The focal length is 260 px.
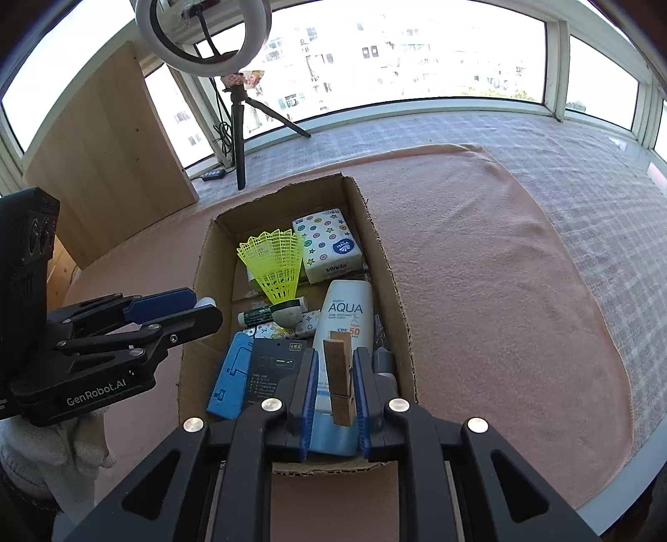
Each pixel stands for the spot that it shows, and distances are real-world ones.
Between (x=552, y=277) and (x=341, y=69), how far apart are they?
547 mm

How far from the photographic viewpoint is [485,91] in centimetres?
41.9

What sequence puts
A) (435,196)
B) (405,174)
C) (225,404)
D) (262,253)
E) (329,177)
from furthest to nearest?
(405,174)
(435,196)
(329,177)
(262,253)
(225,404)

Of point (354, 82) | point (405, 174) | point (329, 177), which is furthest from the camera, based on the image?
point (354, 82)

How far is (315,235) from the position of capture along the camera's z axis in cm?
24.9

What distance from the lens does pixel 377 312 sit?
22.8cm

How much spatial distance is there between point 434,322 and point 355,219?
141 mm

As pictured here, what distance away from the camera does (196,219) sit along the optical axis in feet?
1.33

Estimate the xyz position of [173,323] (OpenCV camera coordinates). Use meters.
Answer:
(-0.092, 0.019, 0.125)

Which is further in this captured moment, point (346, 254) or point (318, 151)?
point (318, 151)

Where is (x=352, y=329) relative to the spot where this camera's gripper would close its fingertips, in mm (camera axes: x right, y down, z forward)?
(12, -6, 63)

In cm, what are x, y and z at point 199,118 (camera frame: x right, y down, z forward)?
(-27.9, -35.1, 38.8)

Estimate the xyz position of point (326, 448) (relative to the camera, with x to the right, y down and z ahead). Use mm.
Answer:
(-6, 107, 149)

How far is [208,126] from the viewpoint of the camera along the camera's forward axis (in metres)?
0.41

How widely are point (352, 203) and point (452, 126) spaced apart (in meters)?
0.35

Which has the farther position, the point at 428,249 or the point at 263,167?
the point at 263,167

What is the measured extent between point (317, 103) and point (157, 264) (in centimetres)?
47.0

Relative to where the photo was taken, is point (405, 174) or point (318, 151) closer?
point (405, 174)

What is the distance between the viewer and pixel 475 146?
13.21 inches

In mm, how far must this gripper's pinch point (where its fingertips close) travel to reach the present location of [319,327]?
76

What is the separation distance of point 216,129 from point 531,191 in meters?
0.58

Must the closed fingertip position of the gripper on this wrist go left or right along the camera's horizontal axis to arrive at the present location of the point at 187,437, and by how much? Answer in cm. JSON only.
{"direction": "left", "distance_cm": 4.4}

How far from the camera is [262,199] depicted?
26.8 cm

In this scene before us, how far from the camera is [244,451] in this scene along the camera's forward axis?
0.05 metres

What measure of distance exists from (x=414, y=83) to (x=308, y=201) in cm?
45.3

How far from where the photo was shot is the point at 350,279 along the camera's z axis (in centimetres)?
25.4

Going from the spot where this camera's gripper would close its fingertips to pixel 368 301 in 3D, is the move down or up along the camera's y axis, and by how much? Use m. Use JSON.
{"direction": "up", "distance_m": 0.027}
